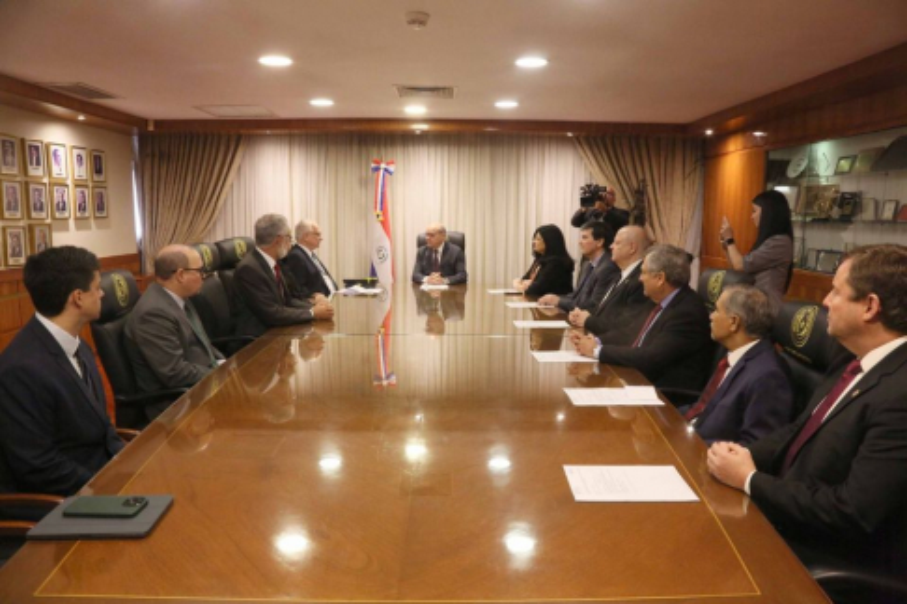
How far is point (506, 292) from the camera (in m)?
5.14
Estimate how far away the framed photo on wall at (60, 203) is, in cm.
600.8
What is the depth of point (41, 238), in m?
5.66
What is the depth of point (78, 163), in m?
6.35
